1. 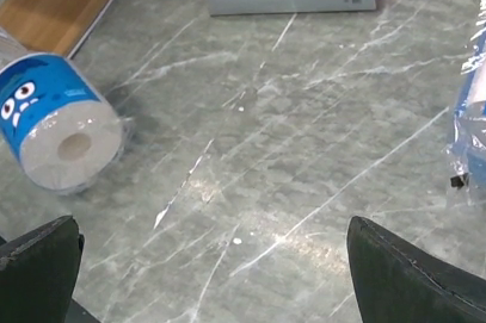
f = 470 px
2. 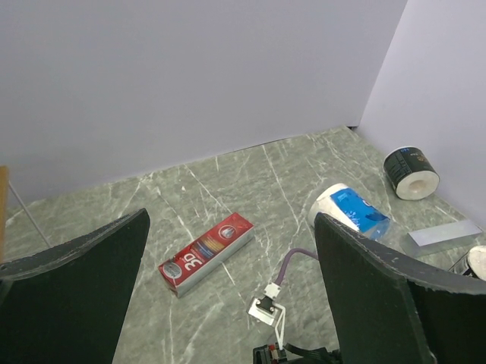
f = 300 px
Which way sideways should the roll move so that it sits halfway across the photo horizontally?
Left
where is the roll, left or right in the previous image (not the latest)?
Left
